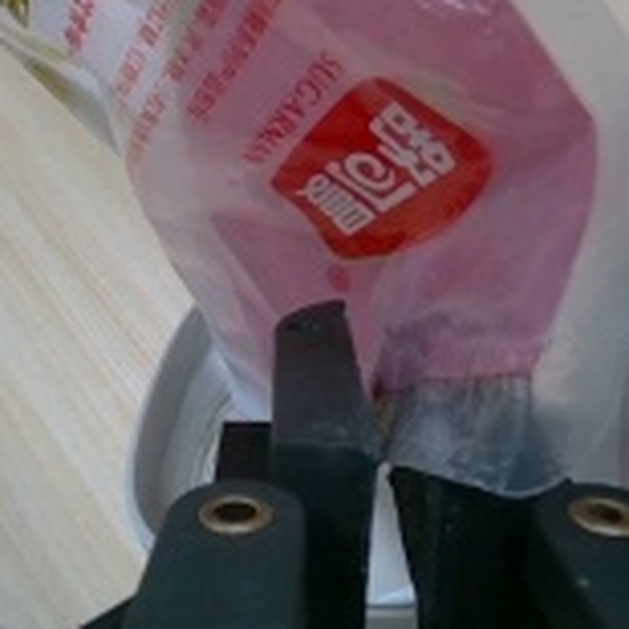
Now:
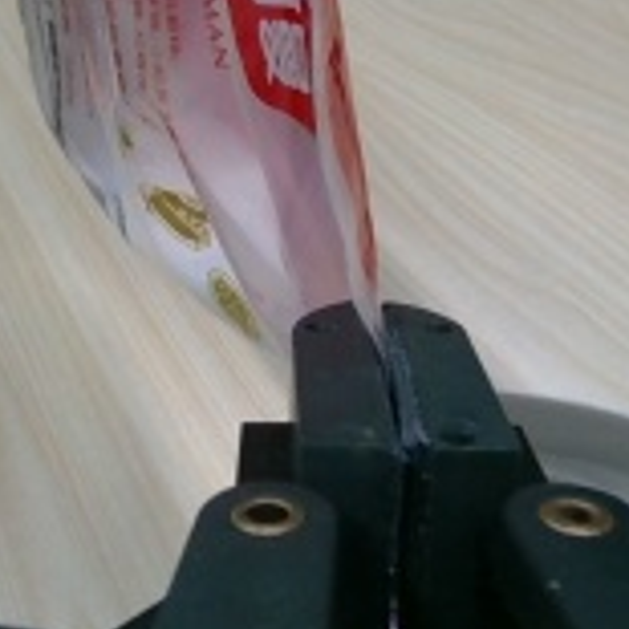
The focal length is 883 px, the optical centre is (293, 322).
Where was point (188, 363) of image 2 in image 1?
[43, 276]
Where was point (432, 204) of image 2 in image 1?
hidden
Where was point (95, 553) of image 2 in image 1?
out of view
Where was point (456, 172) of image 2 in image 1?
hidden
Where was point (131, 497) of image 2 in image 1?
out of view
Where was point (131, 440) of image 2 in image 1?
out of view
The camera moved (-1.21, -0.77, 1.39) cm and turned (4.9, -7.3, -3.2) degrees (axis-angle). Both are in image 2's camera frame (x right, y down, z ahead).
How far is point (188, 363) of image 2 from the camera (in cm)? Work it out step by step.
Match in image 1: (43, 276)
Lens distortion: small
With the camera's turn undone = (43, 276) rotated by (-4.9, 7.3, 3.2) degrees = (162, 341)
Shift in x = 162 − 188 = -26 px
Pixels from centre = 162 − 293 = -131 px
Depth = (focal length × move right − pixels from centre × move ahead) / shift = (883 × (-1.21) − (-131) × 1.39) / (-26) = (-1068.43 − (-182.09)) / (-26) = -886.34 / (-26) = 34.1 cm
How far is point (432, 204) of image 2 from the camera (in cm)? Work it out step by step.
Match in image 1: hidden, so can't triangulate
Depth by eye ≈ 37.7 cm
